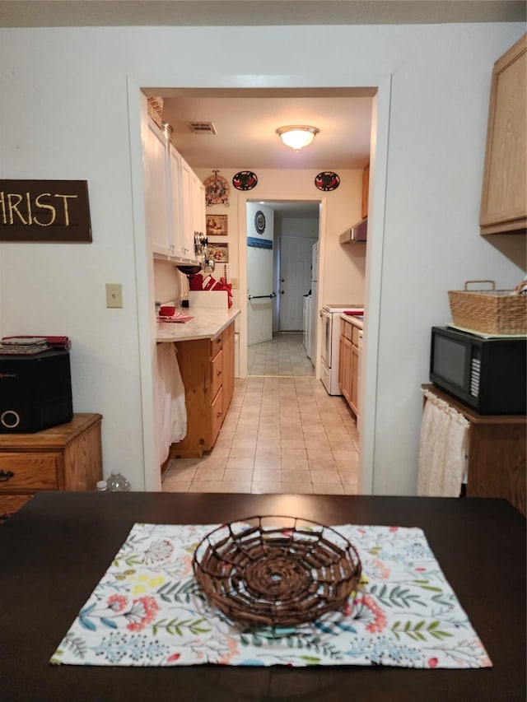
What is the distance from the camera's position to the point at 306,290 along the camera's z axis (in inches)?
364

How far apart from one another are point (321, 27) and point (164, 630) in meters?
2.07

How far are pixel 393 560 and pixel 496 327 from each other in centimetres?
106

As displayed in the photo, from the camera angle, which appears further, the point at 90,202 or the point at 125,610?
the point at 90,202

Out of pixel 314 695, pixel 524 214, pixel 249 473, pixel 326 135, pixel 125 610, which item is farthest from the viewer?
pixel 326 135

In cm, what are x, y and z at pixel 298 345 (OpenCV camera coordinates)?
(62, -10, 788)

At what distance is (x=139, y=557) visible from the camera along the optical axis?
82 centimetres

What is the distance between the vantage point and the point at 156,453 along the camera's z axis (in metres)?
2.13

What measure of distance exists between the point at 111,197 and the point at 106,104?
0.37 m

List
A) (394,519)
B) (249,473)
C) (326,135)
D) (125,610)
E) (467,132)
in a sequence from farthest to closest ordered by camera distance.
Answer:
1. (326,135)
2. (249,473)
3. (467,132)
4. (394,519)
5. (125,610)

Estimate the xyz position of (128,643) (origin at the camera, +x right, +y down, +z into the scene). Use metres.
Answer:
(-0.19, 0.42, 0.64)

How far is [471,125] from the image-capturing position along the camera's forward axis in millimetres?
1844

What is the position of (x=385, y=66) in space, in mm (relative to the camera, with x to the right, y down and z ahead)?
(495, -1154, 1808)

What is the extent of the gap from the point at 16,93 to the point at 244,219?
3.24 m

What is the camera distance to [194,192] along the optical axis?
4.00 m

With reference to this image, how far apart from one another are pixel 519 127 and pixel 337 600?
1.73 metres

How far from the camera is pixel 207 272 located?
5047 millimetres

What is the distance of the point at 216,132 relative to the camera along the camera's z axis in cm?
353

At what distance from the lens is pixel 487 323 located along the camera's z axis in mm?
1608

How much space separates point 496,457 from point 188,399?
1965mm

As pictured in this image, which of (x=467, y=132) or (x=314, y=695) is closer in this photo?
(x=314, y=695)

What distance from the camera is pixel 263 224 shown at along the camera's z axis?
7.54 m

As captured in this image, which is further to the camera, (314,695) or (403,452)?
(403,452)
